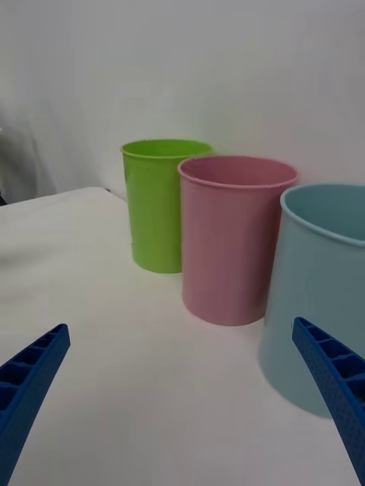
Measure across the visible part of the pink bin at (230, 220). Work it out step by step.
Real size ≈ 26.7 cm
Edges: (238, 156), (238, 325)
Size in the image = 325 − 156 = 169 px
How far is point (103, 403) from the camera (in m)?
0.341
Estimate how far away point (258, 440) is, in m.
0.307
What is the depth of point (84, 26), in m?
0.795
